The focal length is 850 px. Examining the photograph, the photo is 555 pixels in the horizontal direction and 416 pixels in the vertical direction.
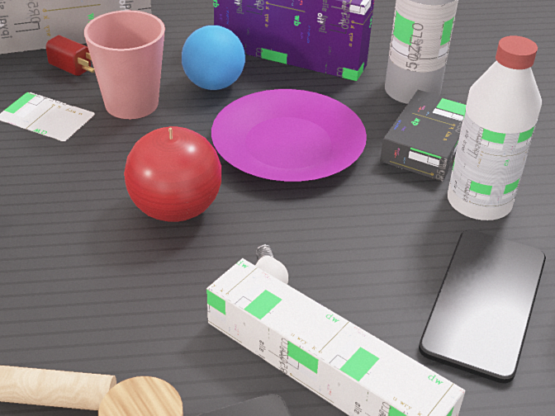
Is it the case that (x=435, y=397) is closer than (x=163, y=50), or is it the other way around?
(x=435, y=397)

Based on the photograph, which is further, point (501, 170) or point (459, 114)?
point (459, 114)

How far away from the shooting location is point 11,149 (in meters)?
0.818

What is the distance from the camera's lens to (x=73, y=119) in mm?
857

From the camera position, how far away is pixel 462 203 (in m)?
0.761

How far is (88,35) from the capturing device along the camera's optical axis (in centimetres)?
82.6

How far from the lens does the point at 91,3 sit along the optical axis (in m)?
0.941

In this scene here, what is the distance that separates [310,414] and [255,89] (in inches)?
16.34

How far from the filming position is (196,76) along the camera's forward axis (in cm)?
87.2

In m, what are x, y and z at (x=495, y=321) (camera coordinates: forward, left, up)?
(0.661, -0.168, -0.088)

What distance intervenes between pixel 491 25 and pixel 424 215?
37.0 centimetres

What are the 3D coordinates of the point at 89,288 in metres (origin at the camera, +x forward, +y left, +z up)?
(0.684, 0.152, -0.065)

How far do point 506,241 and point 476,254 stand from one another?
1.30 inches

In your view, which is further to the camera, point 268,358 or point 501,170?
point 501,170

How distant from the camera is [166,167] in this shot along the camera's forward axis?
2.280 ft

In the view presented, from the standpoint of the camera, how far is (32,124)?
84.9cm

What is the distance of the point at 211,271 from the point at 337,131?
8.67 inches
